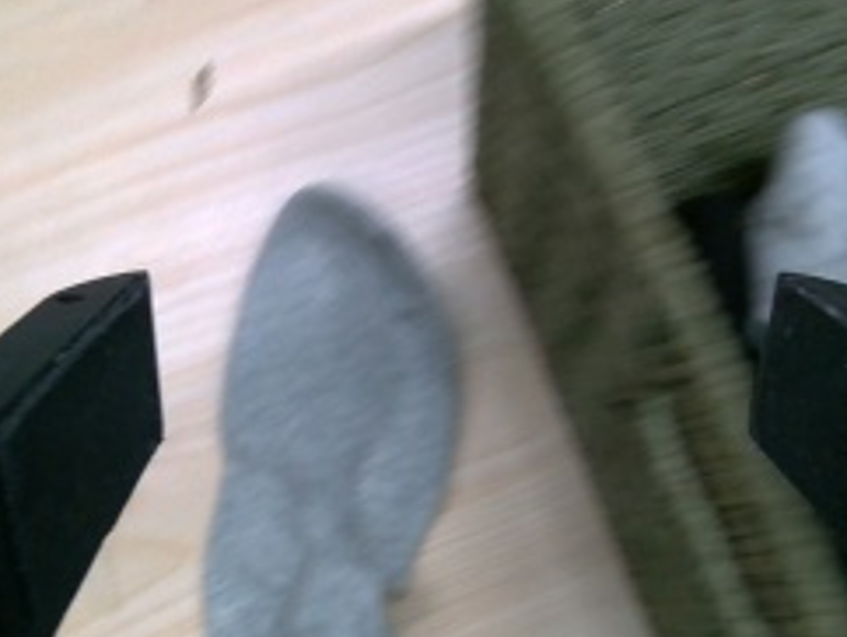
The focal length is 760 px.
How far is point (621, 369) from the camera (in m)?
0.156
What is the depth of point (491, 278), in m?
0.242
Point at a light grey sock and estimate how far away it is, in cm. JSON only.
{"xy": [341, 383], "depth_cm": 23.4}
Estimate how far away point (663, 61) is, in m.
0.214
